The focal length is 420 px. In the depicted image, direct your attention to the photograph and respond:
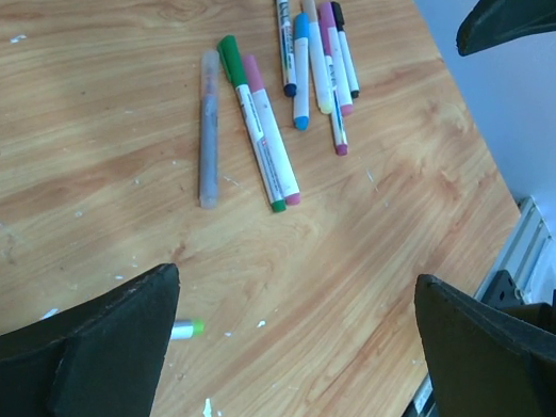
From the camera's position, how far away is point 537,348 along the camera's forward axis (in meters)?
0.078

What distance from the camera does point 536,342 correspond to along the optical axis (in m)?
0.082

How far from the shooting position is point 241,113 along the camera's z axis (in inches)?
12.70

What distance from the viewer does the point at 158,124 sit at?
0.275 m

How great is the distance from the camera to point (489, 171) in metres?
0.577

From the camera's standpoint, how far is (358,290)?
34.2cm

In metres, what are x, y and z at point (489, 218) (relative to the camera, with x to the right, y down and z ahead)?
(0.278, 0.012, 0.533)

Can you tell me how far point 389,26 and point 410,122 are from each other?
13.2 cm

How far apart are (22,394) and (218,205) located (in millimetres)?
219

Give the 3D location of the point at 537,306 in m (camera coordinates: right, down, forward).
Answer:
(0.257, 0.097, 0.394)

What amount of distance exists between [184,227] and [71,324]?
6.81 inches

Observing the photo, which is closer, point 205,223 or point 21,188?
point 21,188

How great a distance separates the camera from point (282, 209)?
1.011 ft

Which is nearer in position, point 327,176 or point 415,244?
point 327,176

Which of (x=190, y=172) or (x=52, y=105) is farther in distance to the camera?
(x=190, y=172)

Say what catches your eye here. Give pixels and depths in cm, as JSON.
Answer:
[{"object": "grey pen", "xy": [208, 128], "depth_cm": 28.7}, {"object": "caps", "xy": [229, 55], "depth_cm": 32.2}]

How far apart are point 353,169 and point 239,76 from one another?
13.5 cm

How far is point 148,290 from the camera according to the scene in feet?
0.402
